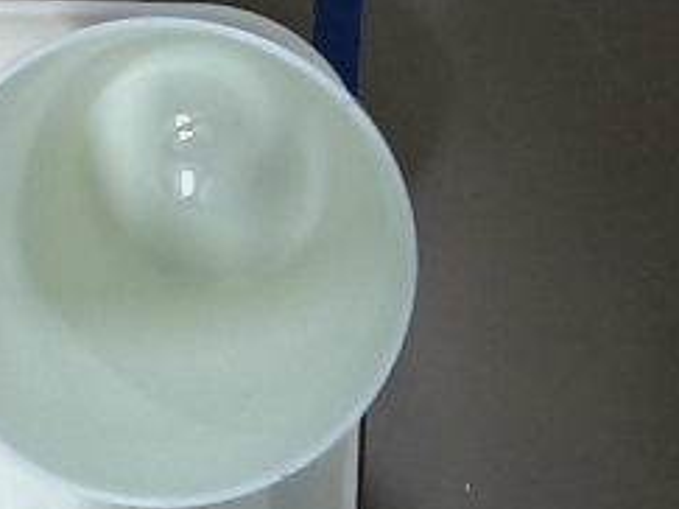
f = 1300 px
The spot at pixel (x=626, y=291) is 0.0 inches above the table.
